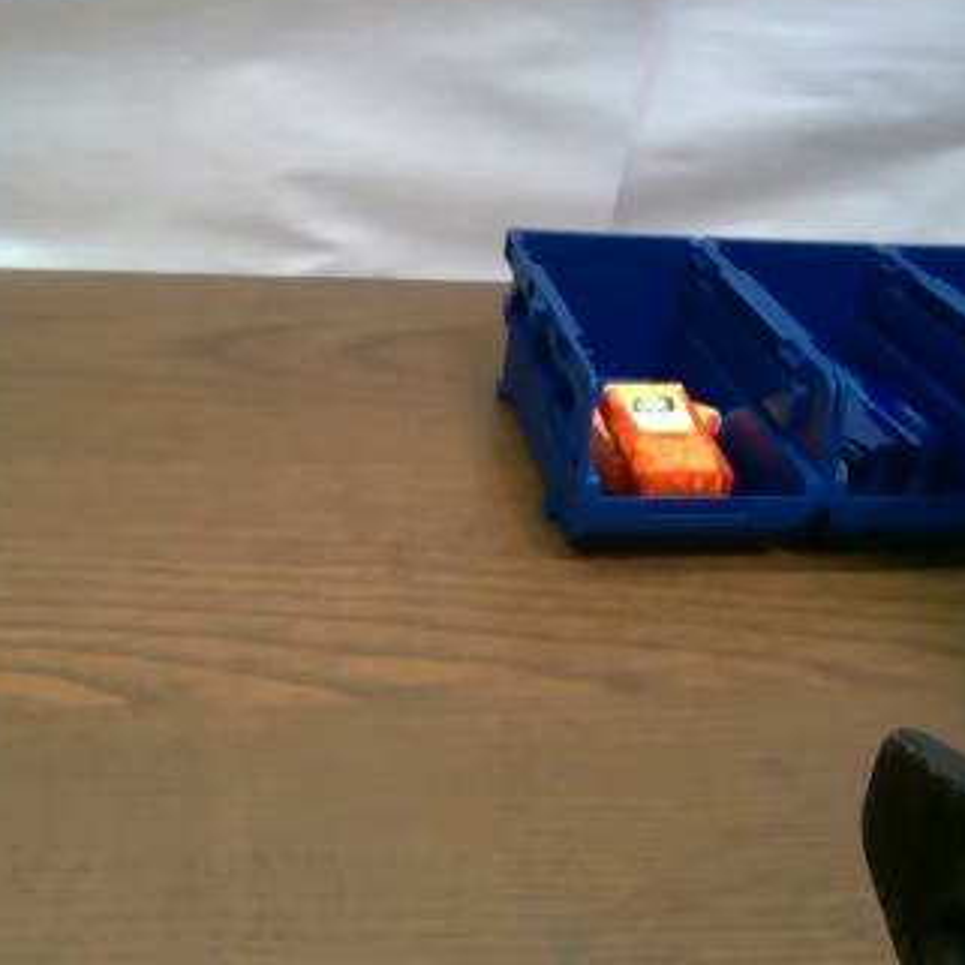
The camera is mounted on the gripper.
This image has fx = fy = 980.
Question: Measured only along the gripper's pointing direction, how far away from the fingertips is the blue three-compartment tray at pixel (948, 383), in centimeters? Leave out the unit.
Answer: 34.7

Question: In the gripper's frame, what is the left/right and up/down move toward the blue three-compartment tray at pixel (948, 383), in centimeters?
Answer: right: 23.8, down: 10.5

